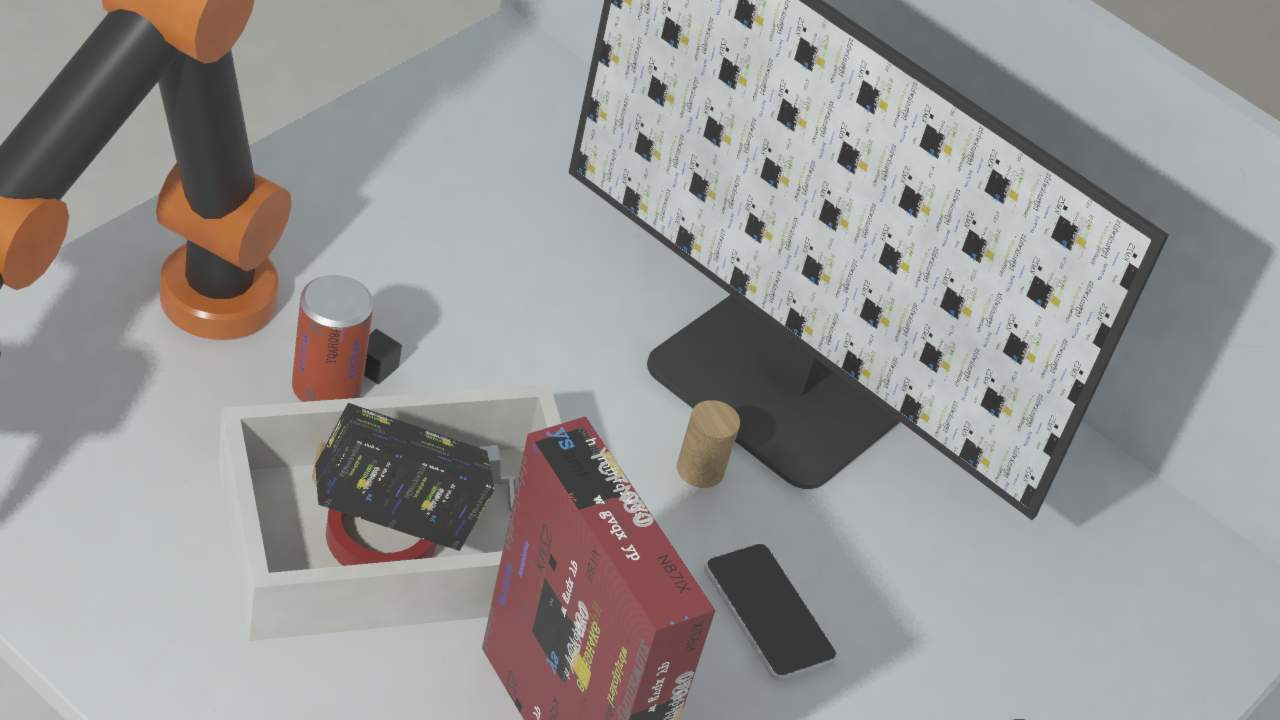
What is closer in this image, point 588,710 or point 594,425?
point 588,710

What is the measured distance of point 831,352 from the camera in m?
2.21

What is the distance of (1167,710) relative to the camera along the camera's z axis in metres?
2.11

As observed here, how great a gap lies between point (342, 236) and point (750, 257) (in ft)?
1.38

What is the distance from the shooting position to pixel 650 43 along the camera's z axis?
217.6 cm

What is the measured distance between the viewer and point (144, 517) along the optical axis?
2.06m

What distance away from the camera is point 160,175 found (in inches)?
132.11

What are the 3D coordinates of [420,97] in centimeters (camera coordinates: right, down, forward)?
(-23.6, -28.2, 250.5)

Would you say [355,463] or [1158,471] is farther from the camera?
[1158,471]

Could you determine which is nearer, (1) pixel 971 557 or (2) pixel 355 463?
(2) pixel 355 463

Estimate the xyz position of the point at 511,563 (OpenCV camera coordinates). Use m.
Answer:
(-0.106, 0.167, 1.917)

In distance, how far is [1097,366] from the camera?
6.539ft

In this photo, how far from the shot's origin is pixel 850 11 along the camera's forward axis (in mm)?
2294

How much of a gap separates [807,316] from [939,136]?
284 millimetres

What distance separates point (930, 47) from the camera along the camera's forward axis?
7.372ft

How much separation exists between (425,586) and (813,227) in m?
0.49

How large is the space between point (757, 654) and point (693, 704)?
0.272 ft
